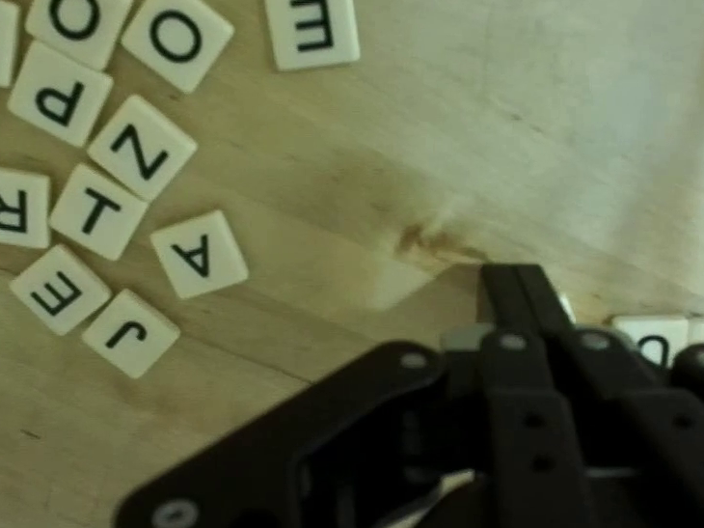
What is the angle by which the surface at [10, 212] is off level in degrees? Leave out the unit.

0

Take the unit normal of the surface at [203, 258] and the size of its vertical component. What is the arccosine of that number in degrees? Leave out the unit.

1

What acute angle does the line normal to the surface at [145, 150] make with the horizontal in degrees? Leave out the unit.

89

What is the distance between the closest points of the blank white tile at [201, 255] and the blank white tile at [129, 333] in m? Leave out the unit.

0.008

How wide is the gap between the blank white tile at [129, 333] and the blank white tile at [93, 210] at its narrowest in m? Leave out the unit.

0.010

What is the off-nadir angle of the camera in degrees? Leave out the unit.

23

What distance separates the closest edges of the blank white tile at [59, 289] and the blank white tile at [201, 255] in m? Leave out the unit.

0.016

